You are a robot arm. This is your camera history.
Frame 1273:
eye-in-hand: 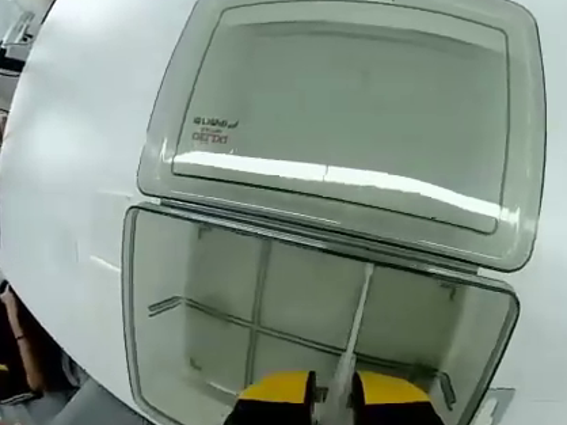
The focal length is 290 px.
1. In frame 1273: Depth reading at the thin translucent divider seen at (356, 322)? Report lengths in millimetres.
From where the picture was taken, the thin translucent divider seen at (356, 322) is about 126 mm away.
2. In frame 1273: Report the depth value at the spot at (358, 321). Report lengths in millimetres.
The spot at (358, 321) is at a depth of 125 mm.
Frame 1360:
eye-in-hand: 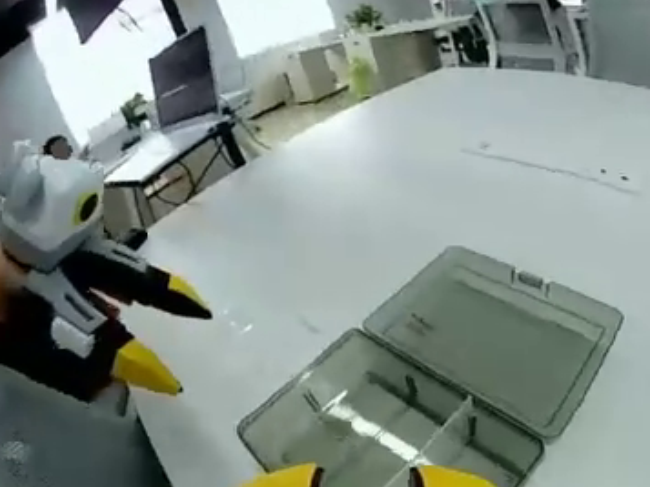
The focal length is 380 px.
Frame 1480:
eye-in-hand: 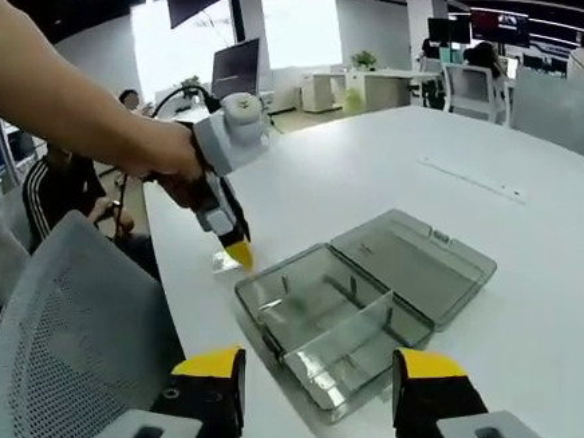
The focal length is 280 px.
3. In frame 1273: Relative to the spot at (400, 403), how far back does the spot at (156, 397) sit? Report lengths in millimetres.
With the spot at (400, 403) set to zero depth, the spot at (156, 397) sits at 59 mm.
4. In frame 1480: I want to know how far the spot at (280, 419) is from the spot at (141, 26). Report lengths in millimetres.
Taking depth into account, the spot at (280, 419) and the spot at (141, 26) are 4602 mm apart.
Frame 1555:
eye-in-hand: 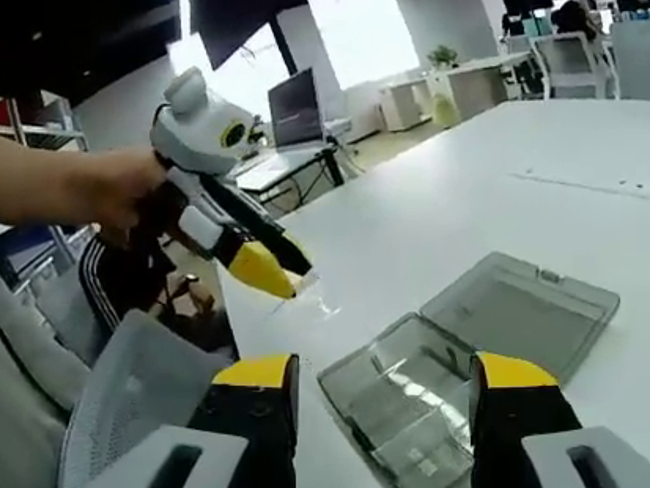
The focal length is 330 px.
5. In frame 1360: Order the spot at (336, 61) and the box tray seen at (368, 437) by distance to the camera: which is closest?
Of the spot at (336, 61) and the box tray seen at (368, 437), the one in front from the camera's view is the box tray seen at (368, 437).
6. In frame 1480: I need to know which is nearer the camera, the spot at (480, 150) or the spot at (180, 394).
From the camera's viewpoint, the closer of the spot at (480, 150) and the spot at (180, 394) is the spot at (180, 394).
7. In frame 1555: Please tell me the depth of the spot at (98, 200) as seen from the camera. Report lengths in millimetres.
The distance between the camera and the spot at (98, 200) comes out to 254 mm.
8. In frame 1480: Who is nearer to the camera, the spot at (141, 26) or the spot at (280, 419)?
When the spot at (141, 26) and the spot at (280, 419) are compared by distance to the camera, the closer is the spot at (280, 419).
